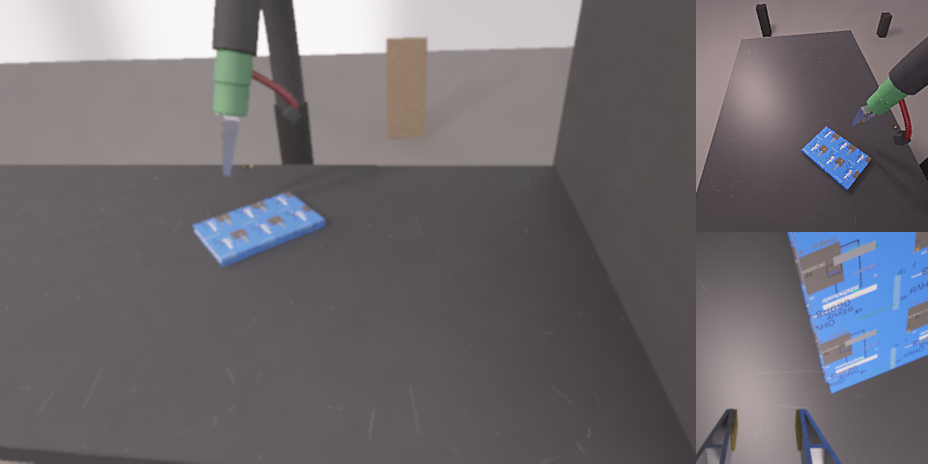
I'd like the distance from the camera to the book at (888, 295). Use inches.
It's 7.3 inches away.
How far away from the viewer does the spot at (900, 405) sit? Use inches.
Close to 13.2 inches.
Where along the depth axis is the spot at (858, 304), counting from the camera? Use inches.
About 7.1 inches.
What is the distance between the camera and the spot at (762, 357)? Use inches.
Roughly 7.9 inches from the viewpoint.
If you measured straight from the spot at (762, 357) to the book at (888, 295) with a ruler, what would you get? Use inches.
Looks like 3.6 inches.
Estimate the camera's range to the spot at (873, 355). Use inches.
That's 8.8 inches.
